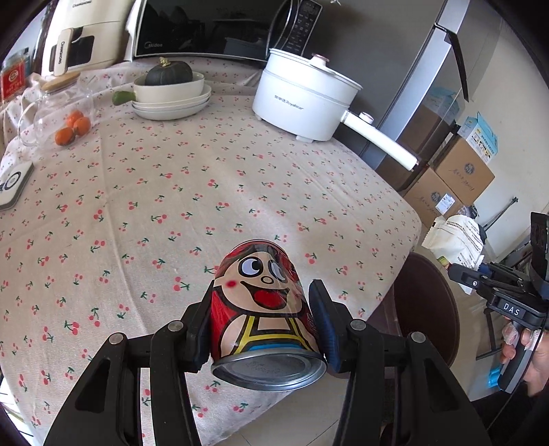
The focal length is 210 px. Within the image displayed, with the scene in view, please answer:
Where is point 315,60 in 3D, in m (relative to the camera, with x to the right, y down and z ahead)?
(0.109, -0.397, 0.361)

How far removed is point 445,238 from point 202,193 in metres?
0.286

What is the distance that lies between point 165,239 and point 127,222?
0.167 feet

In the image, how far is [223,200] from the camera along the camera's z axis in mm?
254

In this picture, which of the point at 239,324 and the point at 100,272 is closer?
the point at 239,324

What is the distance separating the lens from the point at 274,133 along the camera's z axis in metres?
0.420

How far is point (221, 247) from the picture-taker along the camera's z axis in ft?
0.698

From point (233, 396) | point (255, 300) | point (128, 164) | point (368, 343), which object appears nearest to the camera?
point (368, 343)

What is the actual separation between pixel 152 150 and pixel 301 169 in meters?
0.250

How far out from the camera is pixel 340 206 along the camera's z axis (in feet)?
1.035

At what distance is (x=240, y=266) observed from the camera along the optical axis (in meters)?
0.099

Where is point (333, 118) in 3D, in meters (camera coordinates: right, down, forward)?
(0.145, -0.252, 0.404)

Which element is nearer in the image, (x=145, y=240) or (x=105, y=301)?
(x=105, y=301)

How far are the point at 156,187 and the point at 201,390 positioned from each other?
8.94 inches

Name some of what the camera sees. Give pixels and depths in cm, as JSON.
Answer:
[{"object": "red cartoon-face metal can", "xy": [262, 305], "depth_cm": 8.0}, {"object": "dark green squash", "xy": [168, 74], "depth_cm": 28.0}, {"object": "desk", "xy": [205, 191], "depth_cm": 25.4}]

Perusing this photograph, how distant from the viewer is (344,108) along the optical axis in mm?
397

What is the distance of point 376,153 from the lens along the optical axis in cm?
56.8

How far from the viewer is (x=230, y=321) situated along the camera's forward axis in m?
0.076
